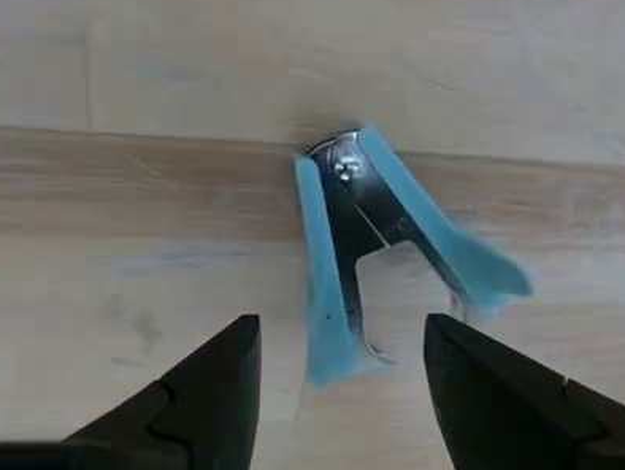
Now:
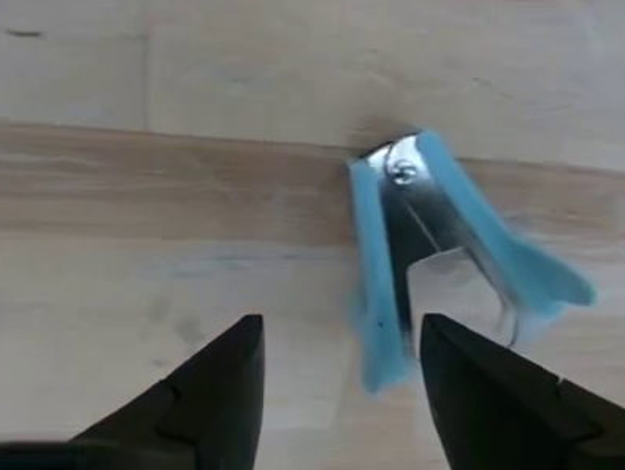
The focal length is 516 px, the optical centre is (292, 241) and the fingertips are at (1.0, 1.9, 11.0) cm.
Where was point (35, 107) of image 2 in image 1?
out of view
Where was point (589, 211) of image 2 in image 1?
[535, 202]
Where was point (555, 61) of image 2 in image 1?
[496, 56]
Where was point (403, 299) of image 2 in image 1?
[352, 292]
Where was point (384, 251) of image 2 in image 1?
[330, 246]
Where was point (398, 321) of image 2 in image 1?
[346, 314]
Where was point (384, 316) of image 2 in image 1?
[332, 309]
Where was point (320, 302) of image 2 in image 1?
[274, 297]
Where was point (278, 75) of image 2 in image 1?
[218, 74]
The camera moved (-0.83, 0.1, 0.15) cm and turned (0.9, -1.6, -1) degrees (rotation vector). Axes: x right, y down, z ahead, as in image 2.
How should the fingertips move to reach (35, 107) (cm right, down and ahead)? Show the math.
In image 1: out of view, so can't triangulate
Depth by eye ~ 9.9 cm
Right of the camera = (x - centre x) * depth / focal length = (35 - 292) * 9.9 / 516 = -4.9 cm
Down from the camera = (y - centre y) * depth / focal length = (107 - 241) * 9.9 / 516 = -2.6 cm
From the fingertips = (right, down, depth) - fingertips = (-4.9, -2.6, 9.9) - (1.0, 1.9, 11.0) = (-5.9, -4.5, -1.1) cm
Would closing now pinch that exact spot? no
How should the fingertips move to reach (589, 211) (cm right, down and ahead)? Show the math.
In image 1: (535, 202)
Lens distortion: small
With the camera's turn undone = (535, 202) rotated by (-0.9, 1.6, 1) degrees = (553, 214)
Shift in x = 553 - 589 = -36 px
Pixels from centre = 553 - 292 = 261 px
Depth = (focal length * move right - pixels from centre * move ahead) / shift = (516 * (-0.83) - 261 * 0.15) / (-36) = (-428.28 - 39.15) / (-36) = -467.43 / (-36) = 13.0 cm
Right of the camera = (x - centre x) * depth / focal length = (589 - 292) * 13.0 / 516 = 7.5 cm
Down from the camera = (y - centre y) * depth / focal length = (211 - 241) * 13.0 / 516 = -0.8 cm
From the fingertips = (right, down, depth) - fingertips = (7.5, -0.8, 13.0) - (1.0, 1.9, 11.0) = (6.5, -2.7, 2.0) cm
Would closing now pinch that exact spot? no
